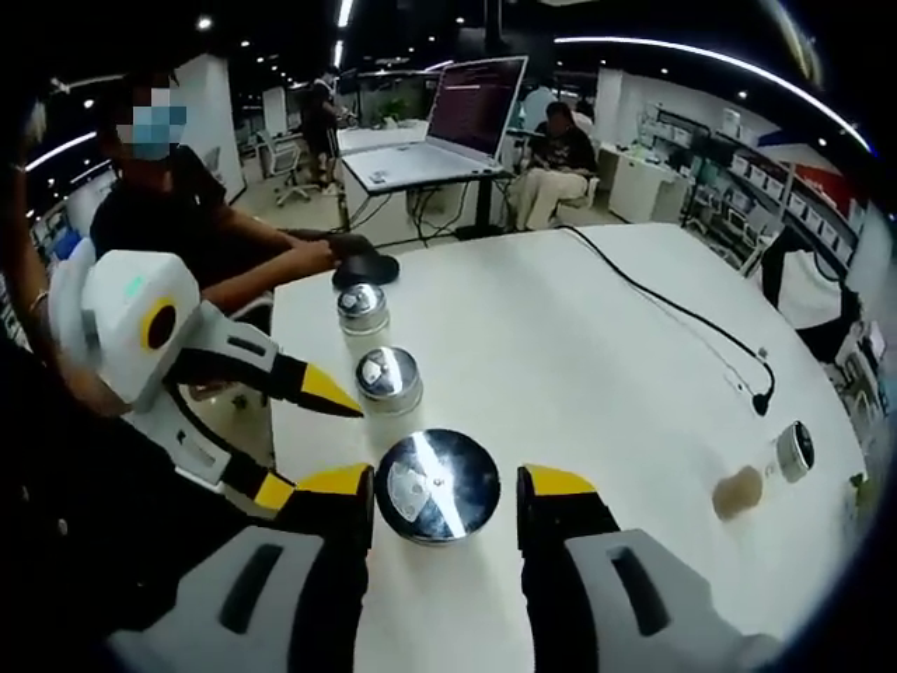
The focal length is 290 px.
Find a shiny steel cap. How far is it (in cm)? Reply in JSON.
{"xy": [362, 302], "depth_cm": 25.0}
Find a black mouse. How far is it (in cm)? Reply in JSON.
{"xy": [379, 269], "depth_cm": 41.4}
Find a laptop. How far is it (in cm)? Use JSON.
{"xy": [459, 147], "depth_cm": 57.0}
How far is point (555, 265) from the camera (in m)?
0.471
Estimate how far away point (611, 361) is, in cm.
32.0
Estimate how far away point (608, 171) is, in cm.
272.2
